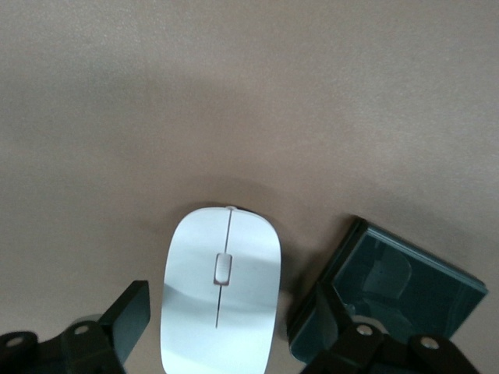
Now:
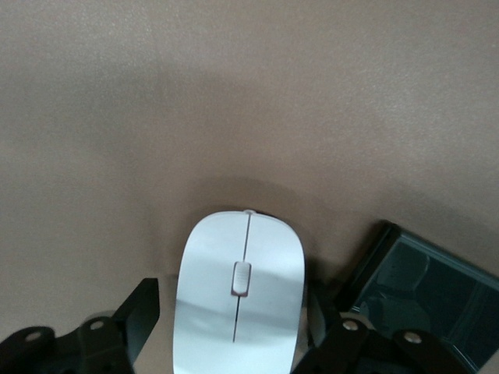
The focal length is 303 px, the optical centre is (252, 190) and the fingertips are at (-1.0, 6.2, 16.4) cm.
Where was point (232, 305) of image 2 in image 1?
[215, 293]
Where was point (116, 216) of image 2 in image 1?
[108, 213]
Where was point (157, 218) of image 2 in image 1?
[146, 214]
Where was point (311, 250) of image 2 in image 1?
[287, 243]
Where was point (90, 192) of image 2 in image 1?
[83, 190]
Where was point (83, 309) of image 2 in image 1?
[76, 301]
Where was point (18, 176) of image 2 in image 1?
[15, 175]
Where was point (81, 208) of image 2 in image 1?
[74, 205]
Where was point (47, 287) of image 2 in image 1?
[41, 280]
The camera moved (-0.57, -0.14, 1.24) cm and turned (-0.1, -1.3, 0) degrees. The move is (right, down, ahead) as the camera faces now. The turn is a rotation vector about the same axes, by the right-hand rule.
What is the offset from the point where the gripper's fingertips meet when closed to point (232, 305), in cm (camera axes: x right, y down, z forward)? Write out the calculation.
In image 1: (215, 293)
Lens distortion: small
Corrected for the turn = (215, 293) rotated by (0.1, 1.3, 0) degrees = (222, 292)
Disparity in y = 292 - 305 = -13 px
Pixels from centre = 292 - 190 = 102 px
Depth = (focal length * move down - pixels from centre * move ahead) / disparity = (303 * (-0.14) - 102 * 1.24) / (-13) = (-42.42 - 126.48) / (-13) = -168.9 / (-13) = 13.0 cm
Right of the camera = (x - centre x) * depth / focal length = (232 - 252) * 13.0 / 303 = -0.9 cm
Down from the camera = (y - centre y) * depth / focal length = (305 - 190) * 13.0 / 303 = 4.9 cm
From the fingertips = (right, down, depth) - fingertips = (-0.9, 4.9, 13.0) - (-1.0, 6.2, 16.4) = (0.1, -1.3, -3.4) cm
Would the fingertips close on that exact spot? maybe
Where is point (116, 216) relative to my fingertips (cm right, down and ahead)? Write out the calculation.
In image 1: (108, 213)
Lens distortion: small
Corrected for the turn = (108, 213) rotated by (0.1, 1.3, 0) degrees = (116, 212)
Disparity in y = 212 - 216 = -4 px, too small to triangulate
Depth ≈ 14.8 cm
Right of the camera = (x - centre x) * depth / focal length = (116 - 252) * 14.8 / 303 = -6.6 cm
Down from the camera = (y - centre y) * depth / focal length = (216 - 190) * 14.8 / 303 = 1.3 cm
From the fingertips = (right, down, depth) - fingertips = (-6.6, 1.3, 14.8) - (-1.0, 6.2, 16.4) = (-5.6, -4.9, -1.6) cm
Would the fingertips close on that exact spot? no
